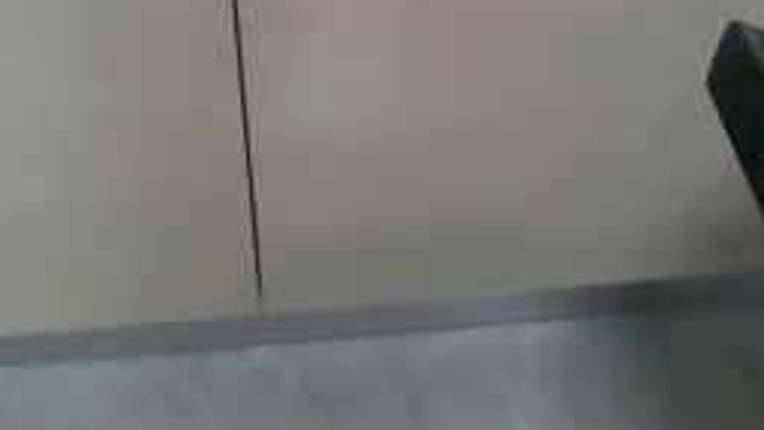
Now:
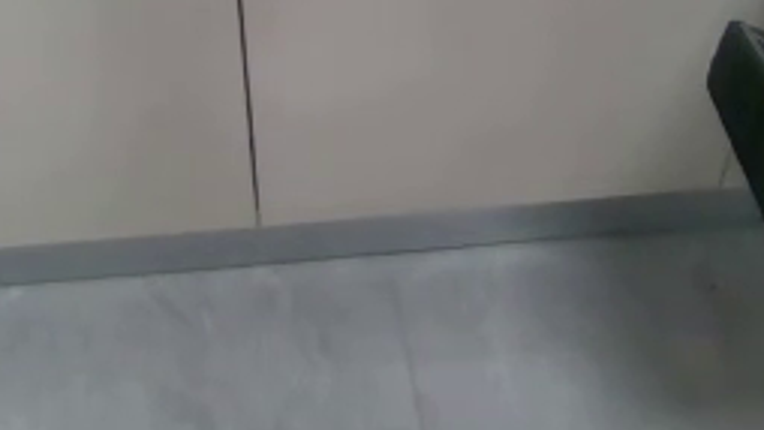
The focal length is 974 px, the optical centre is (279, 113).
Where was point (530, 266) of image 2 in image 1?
[557, 343]
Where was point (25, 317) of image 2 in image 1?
[8, 405]
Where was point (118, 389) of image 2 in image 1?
out of view
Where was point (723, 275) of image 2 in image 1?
[763, 354]
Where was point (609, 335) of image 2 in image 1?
[641, 424]
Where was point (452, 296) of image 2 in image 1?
[471, 380]
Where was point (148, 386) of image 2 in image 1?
out of view
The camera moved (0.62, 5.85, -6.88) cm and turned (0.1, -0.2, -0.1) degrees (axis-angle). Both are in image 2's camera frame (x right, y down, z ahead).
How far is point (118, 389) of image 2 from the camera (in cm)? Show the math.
Same point in image 1: out of view, so can't triangulate
Estimated depth ≈ 80.5 cm
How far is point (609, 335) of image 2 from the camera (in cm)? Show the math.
Same point in image 1: (641, 424)
Lens distortion: small
With the camera's turn undone = (641, 424) rotated by (-0.1, 0.2, 0.1) degrees = (645, 427)
Disparity in y = 427 - 335 = 92 px
Pixels from centre = 427 - 113 = 314 px
Depth = (focal length * move down - pixels from centre * move ahead) / disparity = (974 * 5.85 - 314 * (-6.88)) / 92 = (5697.9 - (-2160.32)) / 92 = 7858.22 / 92 = 85.4 cm
